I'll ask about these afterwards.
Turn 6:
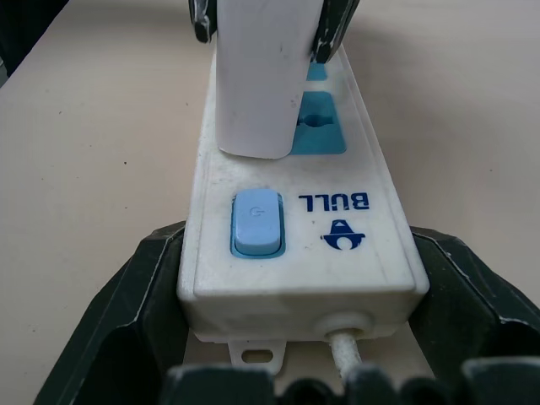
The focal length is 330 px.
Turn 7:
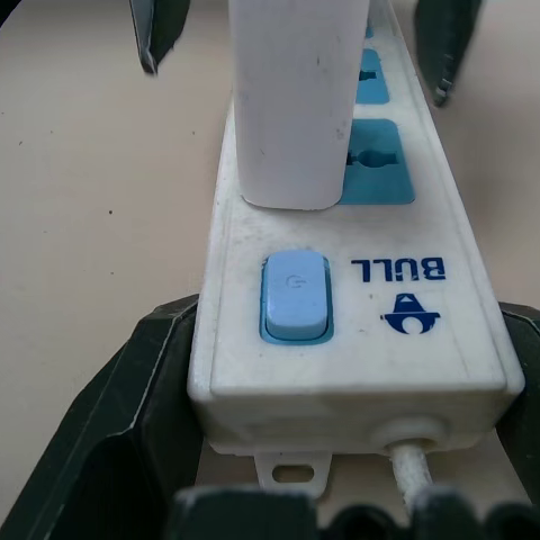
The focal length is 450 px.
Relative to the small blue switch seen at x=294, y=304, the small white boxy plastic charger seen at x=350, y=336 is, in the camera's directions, 1.0 centimetres to the right, 0.6 centimetres down and 0.1 centimetres back.
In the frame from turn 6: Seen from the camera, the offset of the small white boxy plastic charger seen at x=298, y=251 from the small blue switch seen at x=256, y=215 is 1.0 centimetres to the right, 0.8 centimetres down and 0.3 centimetres back.
